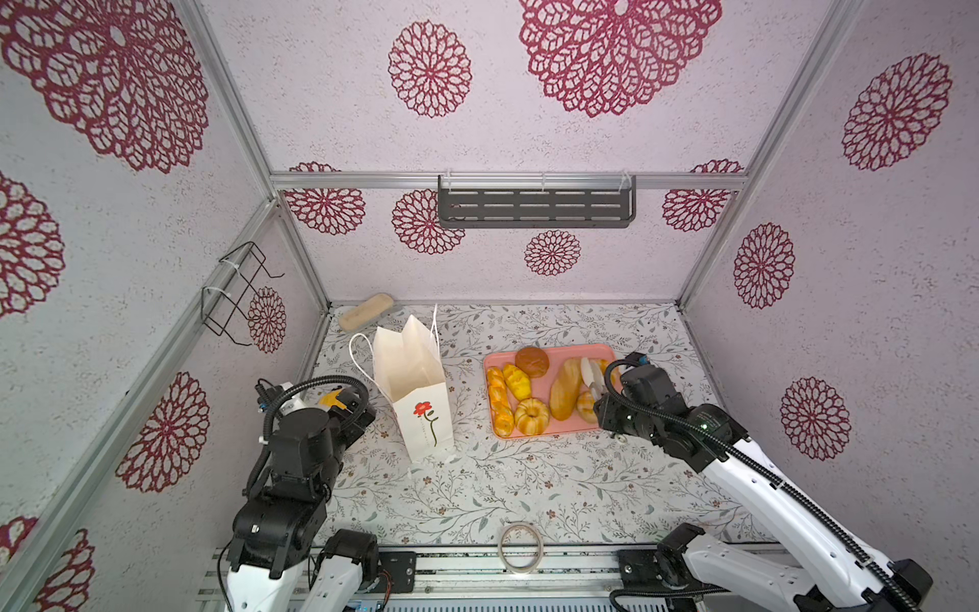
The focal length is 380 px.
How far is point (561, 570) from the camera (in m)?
0.772
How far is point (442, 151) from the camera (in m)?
0.904
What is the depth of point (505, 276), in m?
1.215
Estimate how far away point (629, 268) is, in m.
1.192
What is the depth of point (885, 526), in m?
0.651
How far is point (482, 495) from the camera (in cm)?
85.6
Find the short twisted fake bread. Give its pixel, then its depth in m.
(518, 381), 1.006 m
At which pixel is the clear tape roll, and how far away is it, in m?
(539, 538), 0.780 m
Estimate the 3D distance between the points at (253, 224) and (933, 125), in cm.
127.3
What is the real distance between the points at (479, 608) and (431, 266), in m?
0.882
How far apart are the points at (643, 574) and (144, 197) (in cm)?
112.3
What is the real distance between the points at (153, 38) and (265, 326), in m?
0.576
